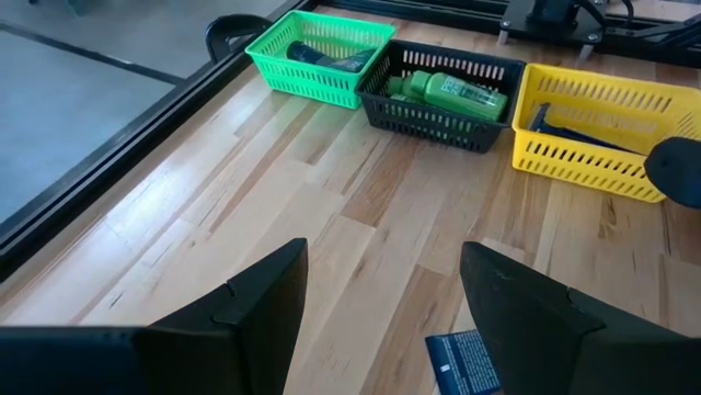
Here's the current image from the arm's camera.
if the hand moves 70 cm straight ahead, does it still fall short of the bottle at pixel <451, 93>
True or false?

false

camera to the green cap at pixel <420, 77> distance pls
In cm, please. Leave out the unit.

38.2

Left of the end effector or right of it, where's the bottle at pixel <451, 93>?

right

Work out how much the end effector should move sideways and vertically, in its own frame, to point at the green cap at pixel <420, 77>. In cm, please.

6.1 to the right, then 5.0 up

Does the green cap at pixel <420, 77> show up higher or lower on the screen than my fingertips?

higher

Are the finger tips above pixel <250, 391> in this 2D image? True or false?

true

